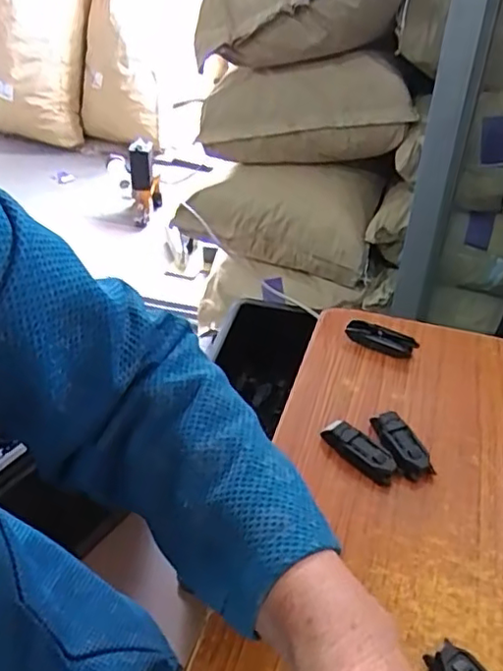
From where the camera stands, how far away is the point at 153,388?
1.056 feet

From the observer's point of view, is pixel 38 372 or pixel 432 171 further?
pixel 432 171

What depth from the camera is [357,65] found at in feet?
3.729

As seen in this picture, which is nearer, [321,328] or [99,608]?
[99,608]

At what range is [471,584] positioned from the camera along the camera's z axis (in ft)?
1.217

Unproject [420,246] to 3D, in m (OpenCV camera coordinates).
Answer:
(0.407, -0.213, 1.460)

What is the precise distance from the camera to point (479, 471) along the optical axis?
442mm

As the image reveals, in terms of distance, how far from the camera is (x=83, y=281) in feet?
0.990

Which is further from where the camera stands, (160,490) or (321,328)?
(321,328)

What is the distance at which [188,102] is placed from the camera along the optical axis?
239.5 cm

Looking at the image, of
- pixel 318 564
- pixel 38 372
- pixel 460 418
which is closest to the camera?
pixel 318 564

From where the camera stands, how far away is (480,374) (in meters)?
0.526

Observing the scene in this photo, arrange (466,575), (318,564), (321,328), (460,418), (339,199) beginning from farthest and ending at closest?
(339,199) > (321,328) > (460,418) > (466,575) > (318,564)

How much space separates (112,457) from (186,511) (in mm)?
52

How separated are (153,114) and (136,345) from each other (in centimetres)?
215.5

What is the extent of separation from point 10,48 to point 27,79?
0.105 meters

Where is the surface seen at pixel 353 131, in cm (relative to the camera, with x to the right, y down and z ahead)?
(20.0, -39.9, 121.1)

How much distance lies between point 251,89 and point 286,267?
393 millimetres

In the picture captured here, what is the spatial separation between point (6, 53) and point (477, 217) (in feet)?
6.142

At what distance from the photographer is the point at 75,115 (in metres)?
2.343

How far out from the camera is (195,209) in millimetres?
1292

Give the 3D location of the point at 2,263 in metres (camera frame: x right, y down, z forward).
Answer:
(-0.107, -0.030, 0.270)

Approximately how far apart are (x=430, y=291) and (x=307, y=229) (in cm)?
34.7
